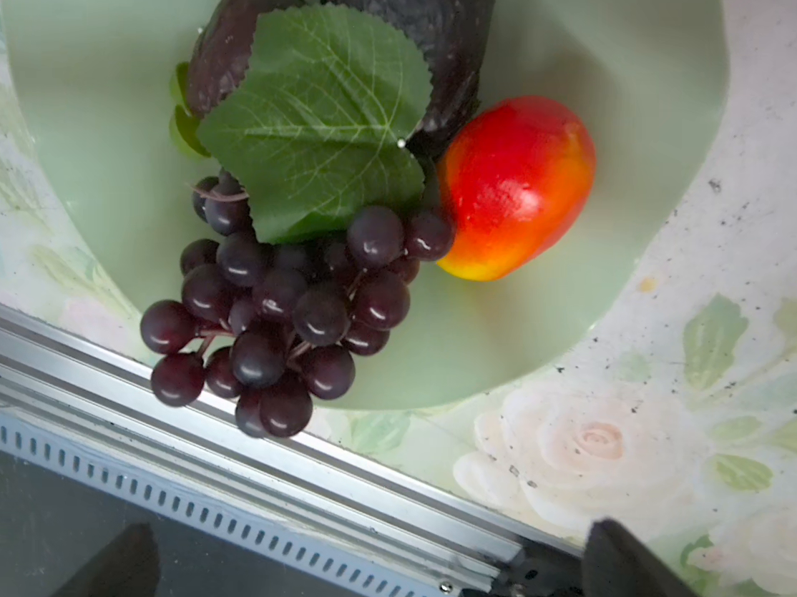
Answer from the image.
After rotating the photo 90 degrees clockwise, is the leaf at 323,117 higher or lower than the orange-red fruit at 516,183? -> higher
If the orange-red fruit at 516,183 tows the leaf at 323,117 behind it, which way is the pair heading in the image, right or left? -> right
